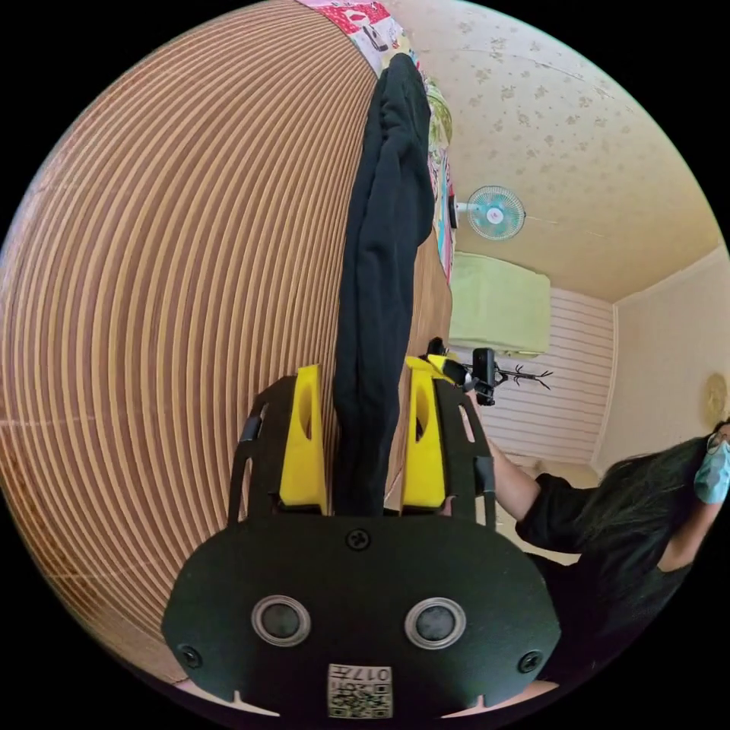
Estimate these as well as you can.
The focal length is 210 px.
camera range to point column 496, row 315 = 2196 millimetres.
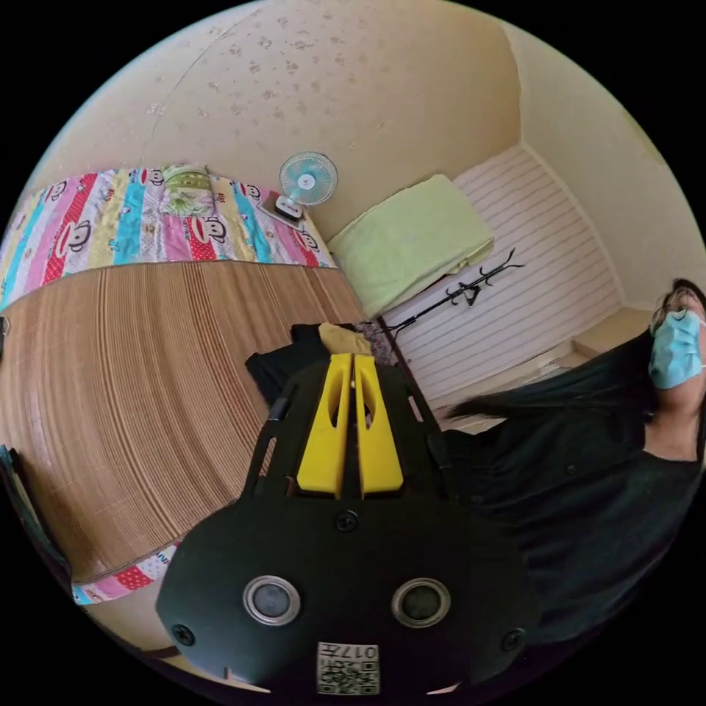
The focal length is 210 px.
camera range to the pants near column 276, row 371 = 734 millimetres.
